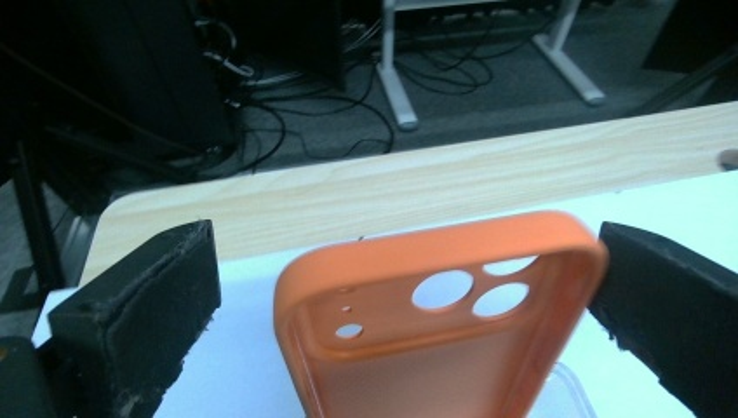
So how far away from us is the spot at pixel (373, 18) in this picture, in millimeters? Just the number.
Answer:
1796
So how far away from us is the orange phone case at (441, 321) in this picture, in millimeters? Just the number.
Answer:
104
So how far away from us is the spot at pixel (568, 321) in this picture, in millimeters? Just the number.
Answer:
93
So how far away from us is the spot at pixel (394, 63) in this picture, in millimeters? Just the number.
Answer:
1662
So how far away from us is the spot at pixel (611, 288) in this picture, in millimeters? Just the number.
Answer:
80
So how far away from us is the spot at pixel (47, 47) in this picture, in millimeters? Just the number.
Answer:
930
